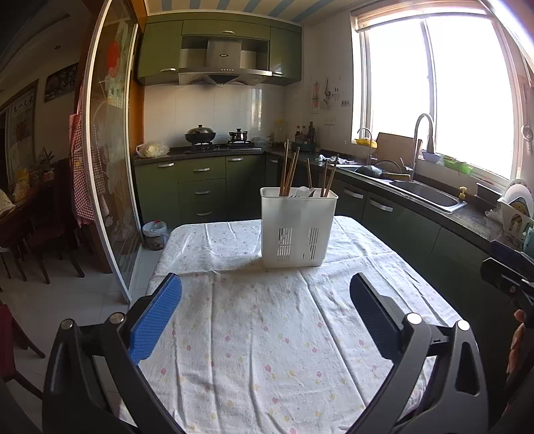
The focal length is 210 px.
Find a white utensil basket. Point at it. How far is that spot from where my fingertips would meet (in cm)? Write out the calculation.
Where the fingertips would meet: at (264, 272), depth ~ 13.1 cm
White utensil basket: at (295, 225), depth ~ 38.2 cm
Ahead = object depth - fingertip depth = 38.2 - 13.1 = 25.1 cm
Right of the fingertips ~ 5.7 cm
Down from the fingertips ~ -2.3 cm
Total distance = sqrt(ahead**2 + right**2 + down**2) = sqrt(25.1**2 + 5.7**2 + (-2.3)**2) = 25.8 cm
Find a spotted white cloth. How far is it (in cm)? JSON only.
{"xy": [258, 350], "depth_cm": 24.5}
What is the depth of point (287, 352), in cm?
24.2
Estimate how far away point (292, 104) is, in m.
2.22
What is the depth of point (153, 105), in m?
1.80
